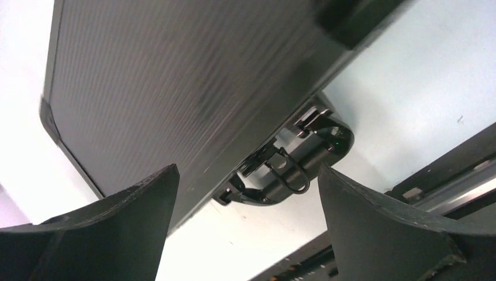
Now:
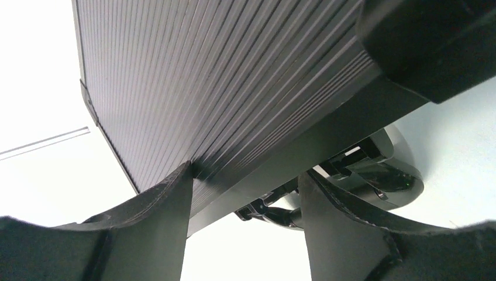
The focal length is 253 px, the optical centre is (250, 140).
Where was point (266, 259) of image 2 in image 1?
[202, 224]
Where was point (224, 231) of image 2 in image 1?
hidden
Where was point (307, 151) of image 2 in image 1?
moved
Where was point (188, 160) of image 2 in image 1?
moved
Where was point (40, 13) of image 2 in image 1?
out of view
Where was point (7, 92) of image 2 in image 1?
out of view
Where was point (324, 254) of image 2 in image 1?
on the gripper
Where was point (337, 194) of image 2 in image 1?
on the gripper
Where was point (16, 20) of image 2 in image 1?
out of view
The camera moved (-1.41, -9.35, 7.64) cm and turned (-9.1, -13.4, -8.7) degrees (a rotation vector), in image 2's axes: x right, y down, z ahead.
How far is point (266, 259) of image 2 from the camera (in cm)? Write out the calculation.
Same point in image 1: (202, 224)
Lens distortion: small
With the camera's turn undone = (202, 224) rotated by (9.1, 13.4, 8.7) degrees = (254, 177)
Parallax in y = 177 - 259 = -82 px
Pixels from centre = 177 - 140 = 37 px
Depth = (focal length × move down - pixels from centre × move ahead) / parallax = (253 × (-9.35) - 37 × 7.64) / (-82) = (-2365.55 - 282.68) / (-82) = -2648.23 / (-82) = 32.3 cm
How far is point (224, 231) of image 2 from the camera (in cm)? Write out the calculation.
Same point in image 1: hidden, so can't triangulate
Estimated depth ≈ 37.6 cm
